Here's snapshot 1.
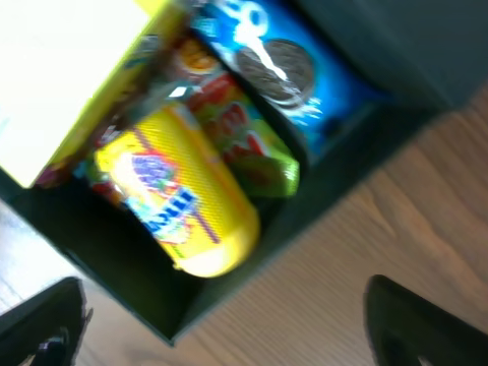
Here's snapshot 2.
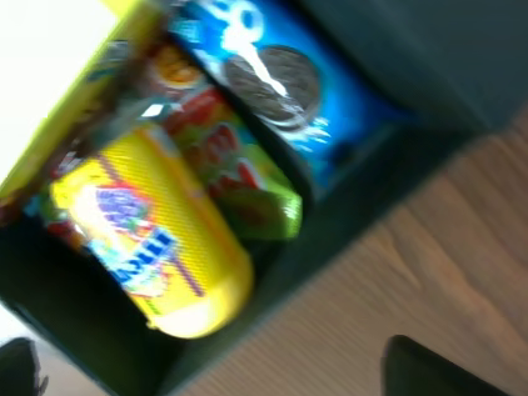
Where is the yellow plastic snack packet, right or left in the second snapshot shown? Left
